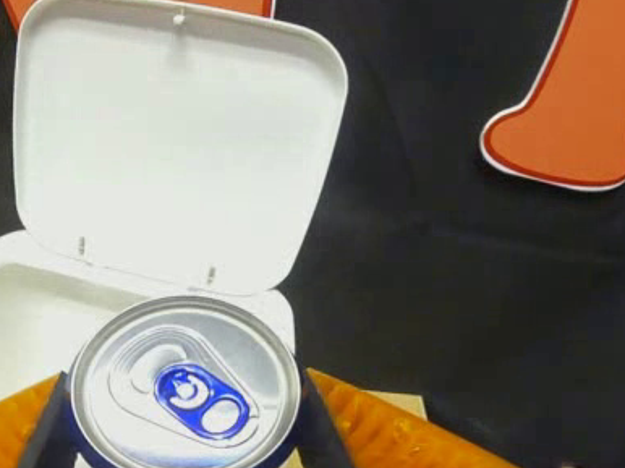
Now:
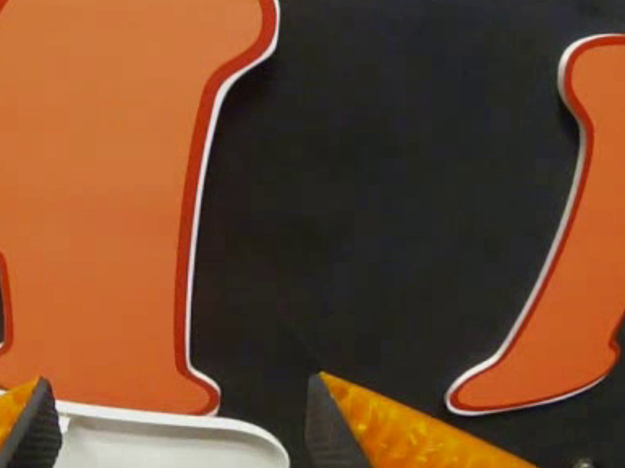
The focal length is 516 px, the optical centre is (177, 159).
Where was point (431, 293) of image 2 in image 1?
[464, 20]
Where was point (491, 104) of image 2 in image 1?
out of view
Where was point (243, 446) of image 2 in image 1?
[313, 65]
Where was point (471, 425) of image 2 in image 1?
[501, 186]
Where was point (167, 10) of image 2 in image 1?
out of view
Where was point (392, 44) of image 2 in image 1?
out of view
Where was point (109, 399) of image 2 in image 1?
hidden
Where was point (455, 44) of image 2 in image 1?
out of view
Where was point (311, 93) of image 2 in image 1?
out of view
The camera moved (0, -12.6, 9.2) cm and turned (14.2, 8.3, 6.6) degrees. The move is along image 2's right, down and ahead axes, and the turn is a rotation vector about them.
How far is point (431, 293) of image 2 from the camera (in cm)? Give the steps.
Match in image 1: (464, 20)
Lens distortion: too large to triangulate
Depth by eye ≈ 24.4 cm
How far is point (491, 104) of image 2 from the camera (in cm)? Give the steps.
Match in image 1: out of view, so can't triangulate
Depth by eye ≈ 21.4 cm
